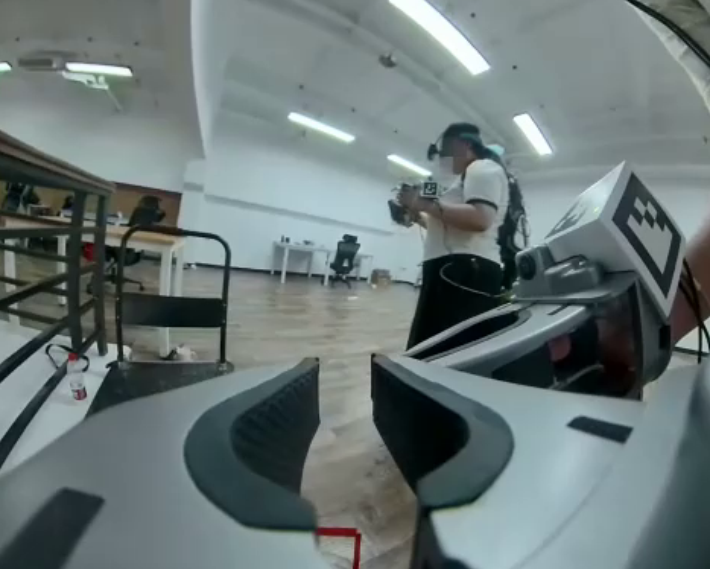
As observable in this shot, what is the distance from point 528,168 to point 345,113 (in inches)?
150.13

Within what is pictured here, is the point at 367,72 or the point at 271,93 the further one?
the point at 271,93

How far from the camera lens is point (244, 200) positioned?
4185 mm

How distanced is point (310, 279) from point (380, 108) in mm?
3850

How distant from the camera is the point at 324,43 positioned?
1.995m

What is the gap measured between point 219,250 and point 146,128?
9.400 feet

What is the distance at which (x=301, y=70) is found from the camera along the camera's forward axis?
8.285 feet

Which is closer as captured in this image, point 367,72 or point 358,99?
point 367,72

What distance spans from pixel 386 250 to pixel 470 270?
5.685 m

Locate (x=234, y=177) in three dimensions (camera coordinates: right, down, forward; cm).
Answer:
(-243.1, -209.5, 395.3)

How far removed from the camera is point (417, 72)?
235.9 cm

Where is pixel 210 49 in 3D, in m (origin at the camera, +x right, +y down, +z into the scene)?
(-1.390, -2.174, 1.260)

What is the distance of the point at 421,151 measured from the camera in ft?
15.412

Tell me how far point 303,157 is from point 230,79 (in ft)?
7.455

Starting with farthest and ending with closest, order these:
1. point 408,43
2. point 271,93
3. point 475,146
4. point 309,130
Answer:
point 309,130
point 271,93
point 408,43
point 475,146

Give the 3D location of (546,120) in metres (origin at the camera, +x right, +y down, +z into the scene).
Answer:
(3.514, -2.749, 2.790)

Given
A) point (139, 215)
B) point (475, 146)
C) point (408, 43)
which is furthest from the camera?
point (408, 43)

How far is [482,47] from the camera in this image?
1.778 m

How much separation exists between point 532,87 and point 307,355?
15.122 feet

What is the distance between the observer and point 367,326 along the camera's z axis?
2.711 m

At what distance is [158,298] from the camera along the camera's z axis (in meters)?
0.834

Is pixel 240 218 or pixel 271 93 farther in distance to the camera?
pixel 240 218

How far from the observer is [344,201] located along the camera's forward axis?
538.7cm
